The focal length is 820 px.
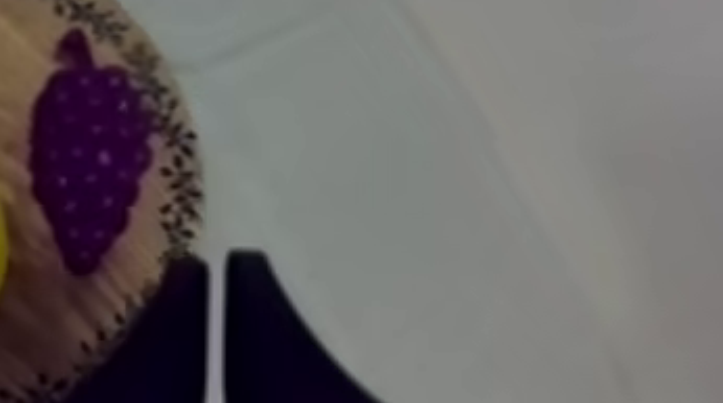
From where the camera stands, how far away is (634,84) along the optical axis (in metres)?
0.525

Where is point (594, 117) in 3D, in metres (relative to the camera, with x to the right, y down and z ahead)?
(0.165, -0.056, 0.554)

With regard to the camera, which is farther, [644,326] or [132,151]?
[644,326]

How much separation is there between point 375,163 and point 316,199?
0.054m

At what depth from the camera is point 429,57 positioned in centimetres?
59.9

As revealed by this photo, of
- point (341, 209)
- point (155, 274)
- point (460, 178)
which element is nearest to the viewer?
point (155, 274)

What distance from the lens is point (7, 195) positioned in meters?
0.410

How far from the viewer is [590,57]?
538 millimetres

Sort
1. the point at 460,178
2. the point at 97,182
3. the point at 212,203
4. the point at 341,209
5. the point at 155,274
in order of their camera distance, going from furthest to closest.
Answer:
1. the point at 460,178
2. the point at 341,209
3. the point at 212,203
4. the point at 155,274
5. the point at 97,182

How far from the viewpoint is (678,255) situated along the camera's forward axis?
0.552 metres

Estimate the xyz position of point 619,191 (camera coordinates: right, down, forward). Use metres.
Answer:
(0.186, -0.005, 0.564)

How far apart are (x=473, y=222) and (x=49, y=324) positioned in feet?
0.994

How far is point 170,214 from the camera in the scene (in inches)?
17.61

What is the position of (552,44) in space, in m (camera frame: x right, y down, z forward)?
(0.135, -0.107, 0.551)

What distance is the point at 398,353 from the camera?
51.5 centimetres

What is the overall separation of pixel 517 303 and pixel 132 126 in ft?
1.009

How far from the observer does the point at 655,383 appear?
0.599 m

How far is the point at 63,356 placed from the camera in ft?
1.298

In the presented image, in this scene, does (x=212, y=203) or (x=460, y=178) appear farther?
(x=460, y=178)

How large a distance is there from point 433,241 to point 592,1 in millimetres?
195

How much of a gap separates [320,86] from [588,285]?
0.256 m

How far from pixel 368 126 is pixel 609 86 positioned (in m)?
0.169
